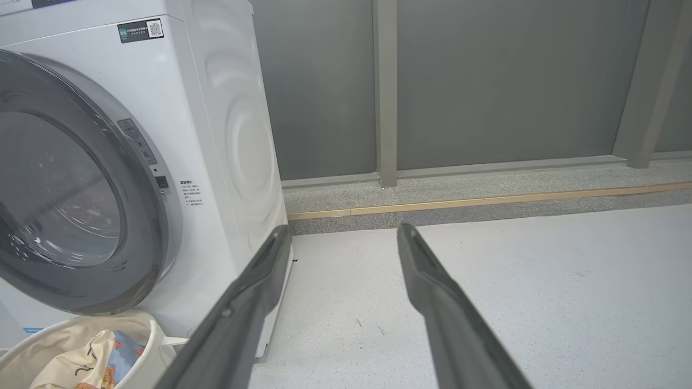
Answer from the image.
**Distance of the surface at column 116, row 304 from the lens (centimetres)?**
about 52 cm

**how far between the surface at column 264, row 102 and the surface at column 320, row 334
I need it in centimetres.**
about 69 cm

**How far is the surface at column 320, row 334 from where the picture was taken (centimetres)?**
about 73 cm

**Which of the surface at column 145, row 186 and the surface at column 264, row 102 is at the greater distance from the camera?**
the surface at column 264, row 102

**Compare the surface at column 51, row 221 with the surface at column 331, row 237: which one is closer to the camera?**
the surface at column 51, row 221

